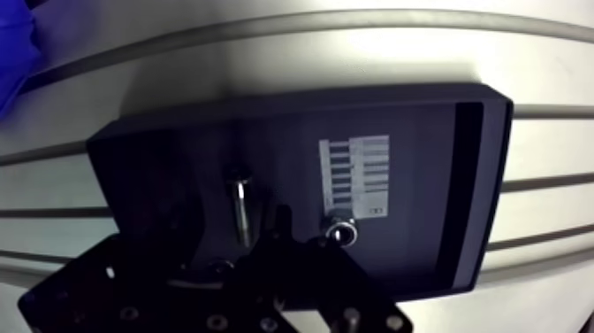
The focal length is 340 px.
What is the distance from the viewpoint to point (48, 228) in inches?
8.80

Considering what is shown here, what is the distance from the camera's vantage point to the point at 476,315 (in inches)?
8.94

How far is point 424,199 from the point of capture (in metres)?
0.182

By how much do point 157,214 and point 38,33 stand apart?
140 millimetres

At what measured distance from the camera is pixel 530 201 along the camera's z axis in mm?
188

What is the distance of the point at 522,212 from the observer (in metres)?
0.193

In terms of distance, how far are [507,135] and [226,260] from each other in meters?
0.180

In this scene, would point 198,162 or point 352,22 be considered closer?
point 352,22

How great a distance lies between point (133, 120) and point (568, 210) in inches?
11.72

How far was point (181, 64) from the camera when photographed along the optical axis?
0.160m

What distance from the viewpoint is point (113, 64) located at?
0.529 ft

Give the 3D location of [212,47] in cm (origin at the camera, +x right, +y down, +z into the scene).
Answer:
(-4.0, -6.3, 15.5)

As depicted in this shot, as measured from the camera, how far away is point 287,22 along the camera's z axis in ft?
0.500

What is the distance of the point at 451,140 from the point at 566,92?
3.44 inches

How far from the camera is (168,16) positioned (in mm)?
147

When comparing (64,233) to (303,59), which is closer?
(303,59)

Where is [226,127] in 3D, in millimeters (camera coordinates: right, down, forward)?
(-34, -25, 169)

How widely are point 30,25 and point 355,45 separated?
18.8cm

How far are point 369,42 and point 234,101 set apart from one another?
0.235 feet

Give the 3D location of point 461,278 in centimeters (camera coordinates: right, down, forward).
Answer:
(10.3, 6.3, 18.3)

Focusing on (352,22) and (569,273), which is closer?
(352,22)
